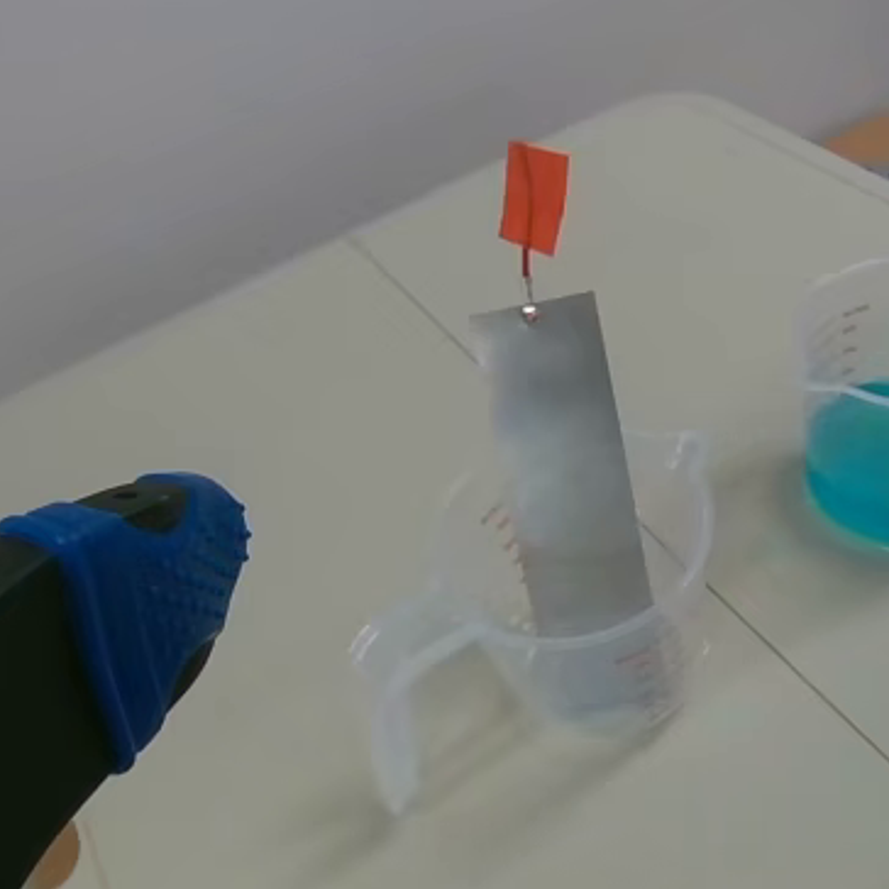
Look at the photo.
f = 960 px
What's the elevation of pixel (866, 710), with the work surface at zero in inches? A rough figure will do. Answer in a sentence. Measured up from the work surface, pixel (866, 710) is at 0 inches.
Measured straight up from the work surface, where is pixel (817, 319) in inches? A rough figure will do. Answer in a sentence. Relative to the work surface, the height of pixel (817, 319) is 3 inches.
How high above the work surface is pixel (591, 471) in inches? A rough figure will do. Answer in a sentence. Pixel (591, 471) is 3 inches above the work surface.
